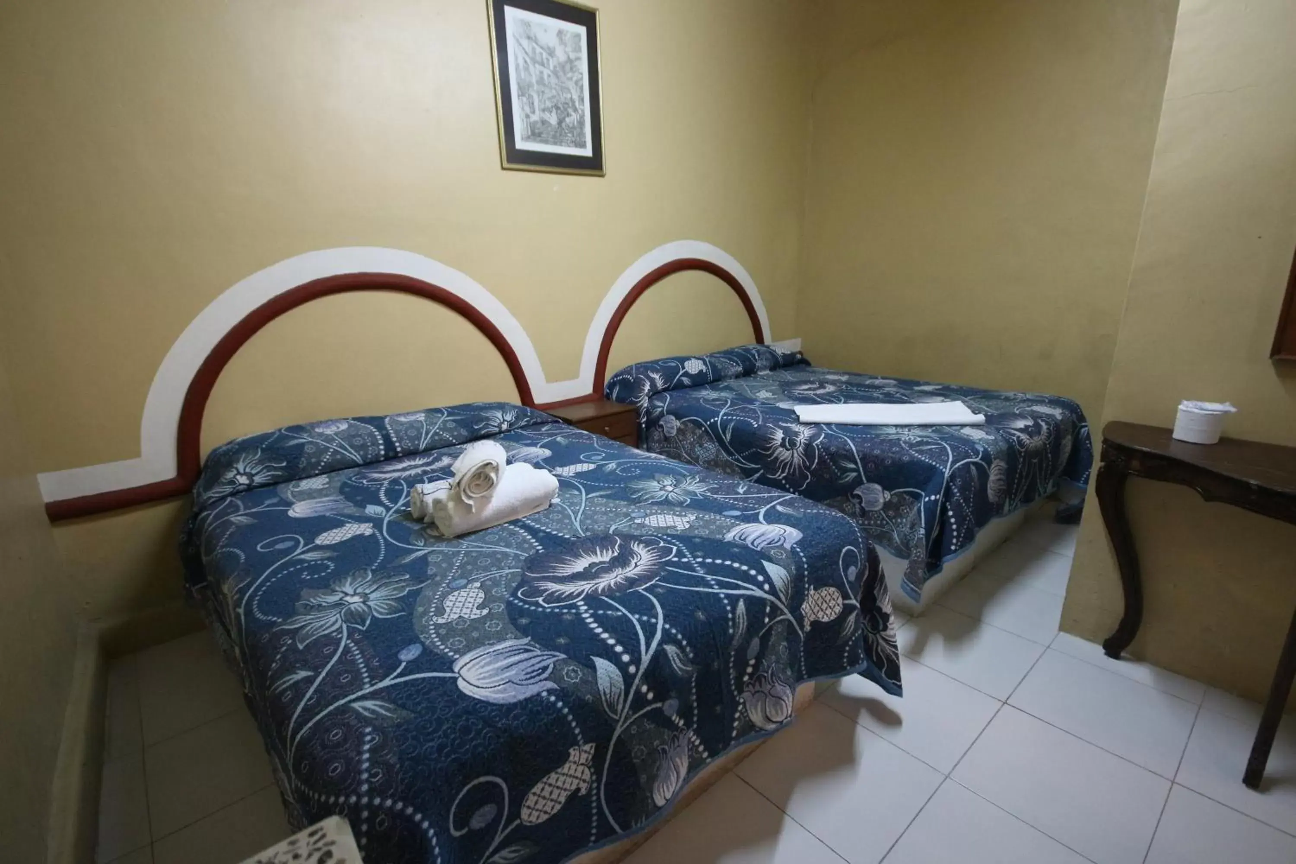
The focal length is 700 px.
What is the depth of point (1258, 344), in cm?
176.8
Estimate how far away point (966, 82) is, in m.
3.136
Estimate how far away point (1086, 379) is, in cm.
299.3
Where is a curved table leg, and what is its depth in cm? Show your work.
Position in the image: (1124, 553)
Endpoints: (1113, 460), (1119, 657)
Apparent size = sqrt((1119 - 1113)**2 + (657 - 460)**2) = 197 px
Physical size ~ 55.2 cm
Depth = focal length * physical size / apparent size = 700 * 55.2 / 197 = 196.1 cm
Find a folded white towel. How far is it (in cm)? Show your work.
Position in the image: (892, 415)
Endpoints: (797, 414), (984, 417)
Apparent size = sqrt((984 - 797)**2 + (417 - 414)**2) = 187 px
Physical size ~ 66.8 cm
Depth = focal length * physical size / apparent size = 700 * 66.8 / 187 = 250.1 cm
